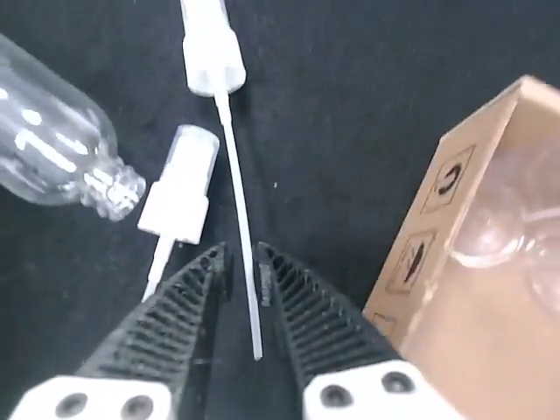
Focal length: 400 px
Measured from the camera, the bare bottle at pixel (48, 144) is 0.13 metres away.
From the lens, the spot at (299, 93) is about 0.17 metres away.
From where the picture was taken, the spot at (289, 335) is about 0.09 metres away.
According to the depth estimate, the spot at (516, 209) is 0.17 metres from the camera.
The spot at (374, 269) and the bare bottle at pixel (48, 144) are 0.13 metres apart.
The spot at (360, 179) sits 0.17 metres from the camera.
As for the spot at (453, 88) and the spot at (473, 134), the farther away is the spot at (453, 88).
